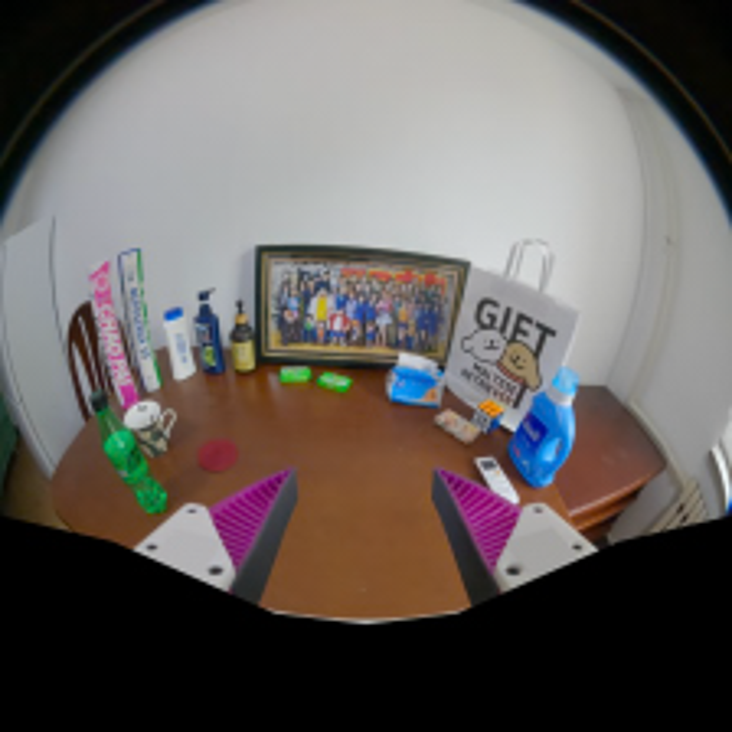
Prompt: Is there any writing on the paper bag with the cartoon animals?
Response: Yes, the bag has writing on it.

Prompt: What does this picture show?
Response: It shows a brown wooden table with assorted household items on it, seen through a round fisheye view with two gripper fingers at the bottom.

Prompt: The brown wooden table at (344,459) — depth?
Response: 0.551 m

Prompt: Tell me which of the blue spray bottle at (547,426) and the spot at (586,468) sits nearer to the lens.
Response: the blue spray bottle at (547,426)

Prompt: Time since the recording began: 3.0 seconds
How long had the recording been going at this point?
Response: It had been going for 3.0 seconds.

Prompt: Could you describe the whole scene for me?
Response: A rounded brown table stands in front of a plain white wall, with bottles, boxes, a mug and a framed group photo arranged along its far side. A gift bag and a blue jug-like bottle stand on the right, while a green bottle is on the left. Two gripper fingers with purple ridged sides reach in from the bottom.

